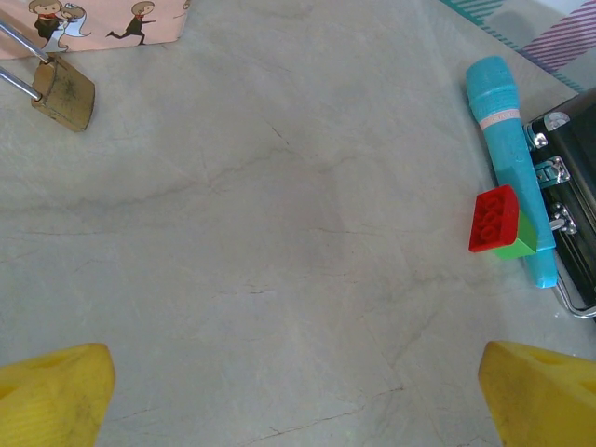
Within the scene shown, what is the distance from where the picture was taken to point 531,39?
51.1cm

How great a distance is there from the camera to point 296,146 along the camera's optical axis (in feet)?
0.88

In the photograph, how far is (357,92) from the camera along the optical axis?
317mm

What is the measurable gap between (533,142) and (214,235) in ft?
1.10

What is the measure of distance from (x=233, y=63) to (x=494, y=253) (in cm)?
28.8

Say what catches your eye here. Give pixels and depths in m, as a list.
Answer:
- pink tin (94,19): 0.192 m
- padlock (64,91): 0.182 m
- teal cylinder (511,158): 0.355 m

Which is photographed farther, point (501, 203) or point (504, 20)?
point (504, 20)

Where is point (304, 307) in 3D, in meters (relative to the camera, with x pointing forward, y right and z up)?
(0.236, 0.007, -0.054)

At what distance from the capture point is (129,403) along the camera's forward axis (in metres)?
0.18

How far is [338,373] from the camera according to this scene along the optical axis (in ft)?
0.77

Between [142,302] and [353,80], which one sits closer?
[142,302]

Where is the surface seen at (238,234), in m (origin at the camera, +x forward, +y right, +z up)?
(0.228, -0.033, -0.006)

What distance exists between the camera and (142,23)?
213mm

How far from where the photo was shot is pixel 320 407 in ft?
0.73

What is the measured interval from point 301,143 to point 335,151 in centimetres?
3.1

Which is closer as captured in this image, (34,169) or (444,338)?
(34,169)

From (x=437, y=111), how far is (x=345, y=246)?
19.6 cm

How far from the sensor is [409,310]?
0.907 ft
